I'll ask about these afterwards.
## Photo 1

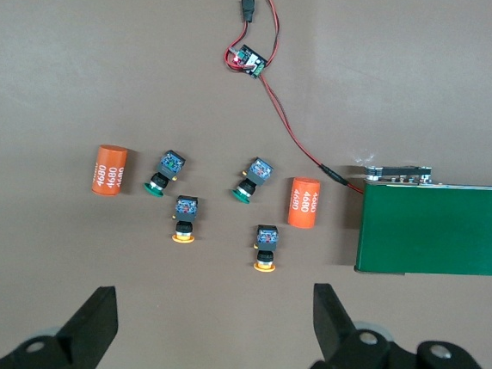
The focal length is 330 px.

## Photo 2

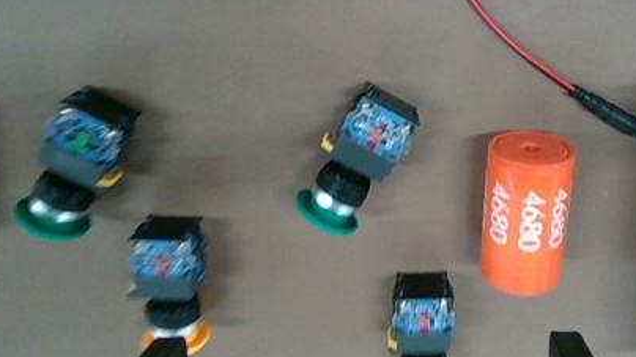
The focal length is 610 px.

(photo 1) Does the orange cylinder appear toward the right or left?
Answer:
left
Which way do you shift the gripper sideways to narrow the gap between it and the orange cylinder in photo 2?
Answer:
right
